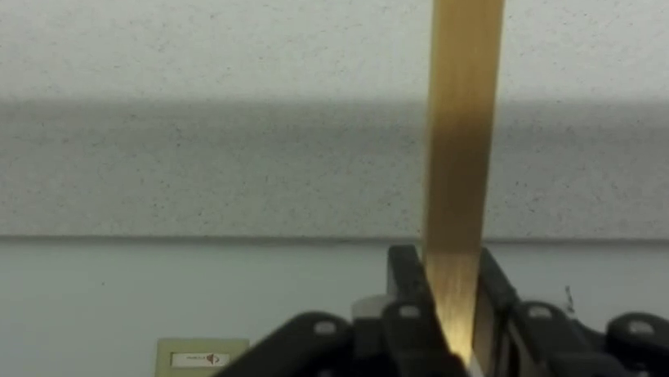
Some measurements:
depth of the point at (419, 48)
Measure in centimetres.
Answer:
40.2
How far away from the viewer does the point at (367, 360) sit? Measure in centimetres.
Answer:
12.0
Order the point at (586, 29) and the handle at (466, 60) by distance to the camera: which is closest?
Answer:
handle at (466, 60)
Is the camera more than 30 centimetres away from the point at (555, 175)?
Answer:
yes
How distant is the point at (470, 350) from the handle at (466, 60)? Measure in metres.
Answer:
0.073
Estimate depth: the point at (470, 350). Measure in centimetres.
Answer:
15.1
